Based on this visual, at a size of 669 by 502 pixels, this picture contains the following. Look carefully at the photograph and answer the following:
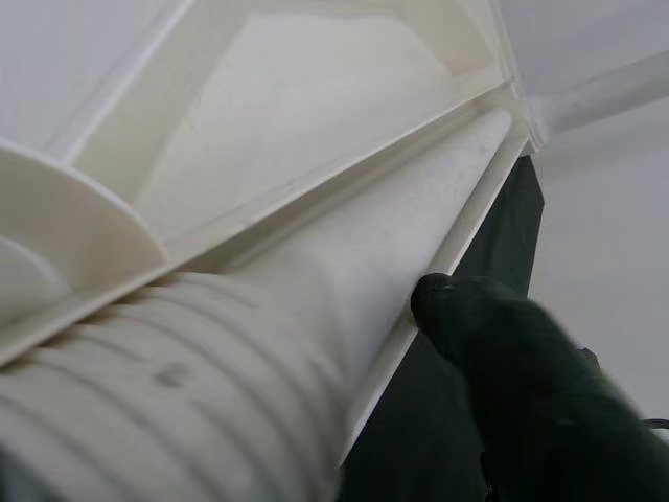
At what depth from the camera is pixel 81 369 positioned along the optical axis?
0.207 feet

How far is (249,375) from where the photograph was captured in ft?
0.261

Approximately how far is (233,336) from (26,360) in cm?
3.3

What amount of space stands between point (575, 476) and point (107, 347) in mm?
76

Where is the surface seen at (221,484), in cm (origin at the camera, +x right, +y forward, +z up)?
(-1.7, 6.0, -3.3)

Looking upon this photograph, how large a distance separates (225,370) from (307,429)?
2.0 cm

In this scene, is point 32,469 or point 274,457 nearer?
point 32,469

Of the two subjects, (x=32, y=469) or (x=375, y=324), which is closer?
(x=32, y=469)

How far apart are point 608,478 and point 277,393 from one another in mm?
54

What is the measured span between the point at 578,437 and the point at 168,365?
0.068 meters

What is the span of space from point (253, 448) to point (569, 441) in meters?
0.050

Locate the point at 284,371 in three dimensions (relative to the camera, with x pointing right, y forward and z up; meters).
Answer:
(-0.010, 0.083, -0.024)

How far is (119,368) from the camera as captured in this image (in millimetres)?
66

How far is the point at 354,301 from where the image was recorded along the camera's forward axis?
8.7 cm

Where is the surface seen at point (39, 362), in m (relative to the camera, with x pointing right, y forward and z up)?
(-0.044, 0.062, -0.016)

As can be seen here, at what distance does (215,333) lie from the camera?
0.082m

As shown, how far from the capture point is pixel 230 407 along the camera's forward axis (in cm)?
7.4

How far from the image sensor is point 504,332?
0.070 metres

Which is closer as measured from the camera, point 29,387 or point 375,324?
point 29,387

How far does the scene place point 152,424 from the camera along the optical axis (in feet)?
0.198

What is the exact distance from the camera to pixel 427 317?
0.278 feet
